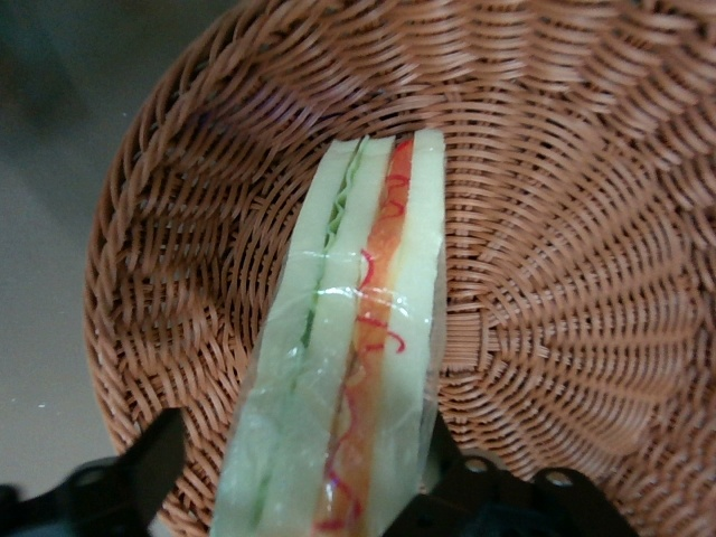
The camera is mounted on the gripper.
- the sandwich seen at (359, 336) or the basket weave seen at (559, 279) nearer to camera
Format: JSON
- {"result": "sandwich"}
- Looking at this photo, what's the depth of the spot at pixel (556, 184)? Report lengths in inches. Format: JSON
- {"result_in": 7.2}
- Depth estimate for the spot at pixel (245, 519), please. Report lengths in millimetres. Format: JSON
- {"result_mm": 113}
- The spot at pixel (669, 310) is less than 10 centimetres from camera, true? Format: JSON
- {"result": false}
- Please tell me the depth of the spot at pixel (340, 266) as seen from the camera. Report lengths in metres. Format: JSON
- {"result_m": 0.141}
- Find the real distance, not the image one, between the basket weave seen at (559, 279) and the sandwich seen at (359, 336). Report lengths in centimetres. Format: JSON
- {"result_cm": 11.0}
